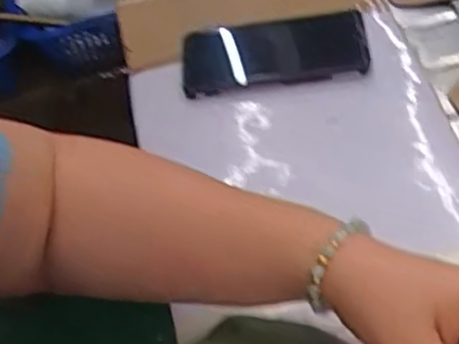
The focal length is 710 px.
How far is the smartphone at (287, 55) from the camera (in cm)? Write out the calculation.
Edges: (182, 67), (368, 40)
Actual span across the view ≈ 16.8 cm
Span in pixels = sqrt((368 - 182)^2 + (67 - 40)^2) = 188 px
Depth = focal length * actual span / span in pixels = 710 * 16.8 / 188 = 63.4 cm
